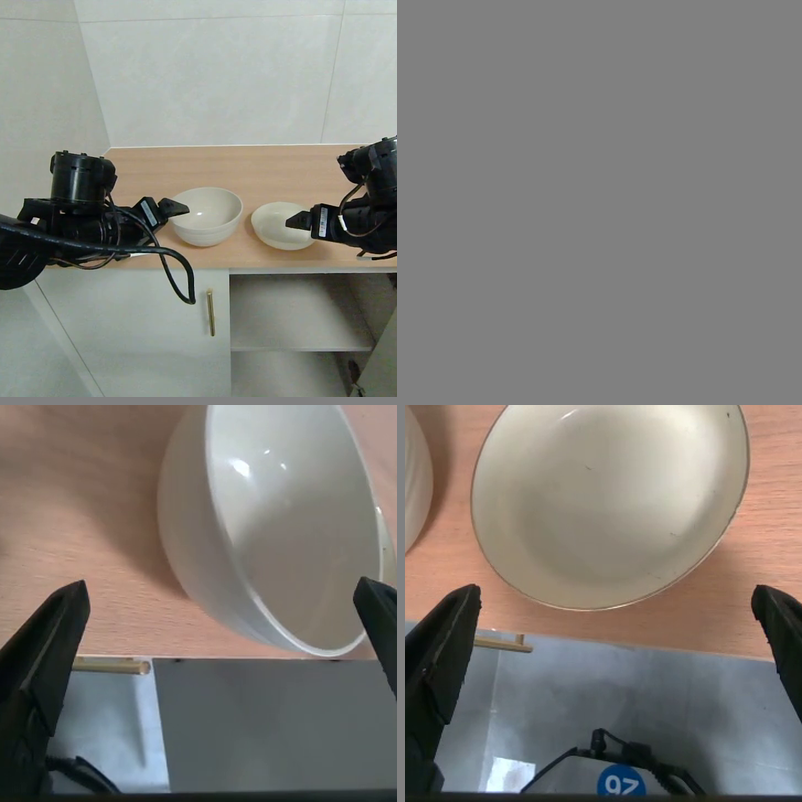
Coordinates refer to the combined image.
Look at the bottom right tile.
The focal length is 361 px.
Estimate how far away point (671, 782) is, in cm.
68.9
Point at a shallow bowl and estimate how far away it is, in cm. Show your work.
Location: (610, 504)
Edge pixels: (471, 508), (737, 508)
Span in pixels = 737 - 471 = 266 px
True span ≈ 15.0 cm
Depth = focal length × true span / span in pixels = 361 × 15.0 / 266 = 20.4 cm
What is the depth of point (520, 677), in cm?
108.5
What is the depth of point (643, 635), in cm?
19.5
